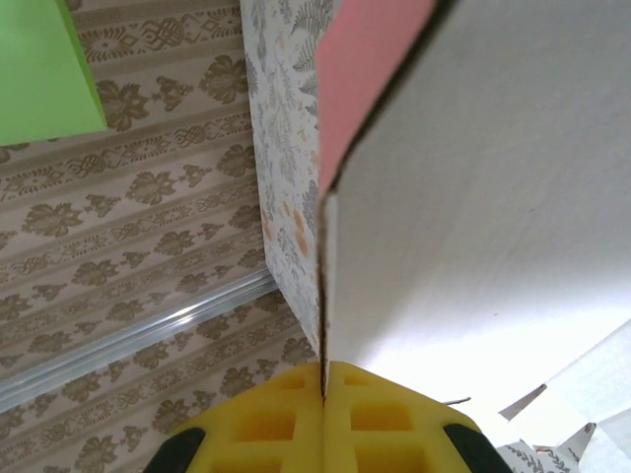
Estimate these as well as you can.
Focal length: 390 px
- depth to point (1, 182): 44.7 cm
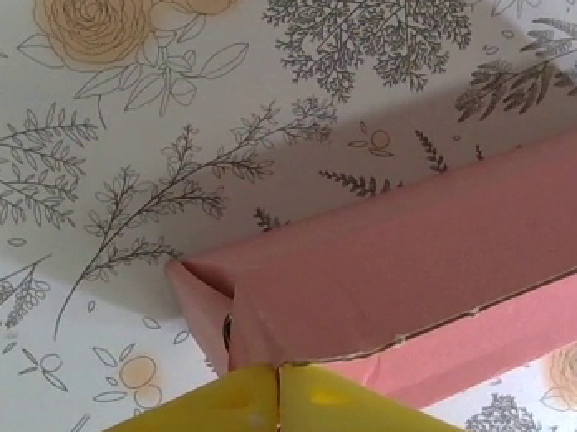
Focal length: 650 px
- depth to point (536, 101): 27.2 cm
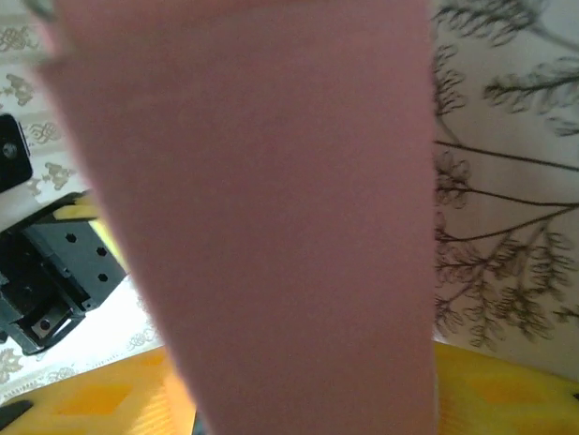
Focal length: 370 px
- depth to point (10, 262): 20.0 cm
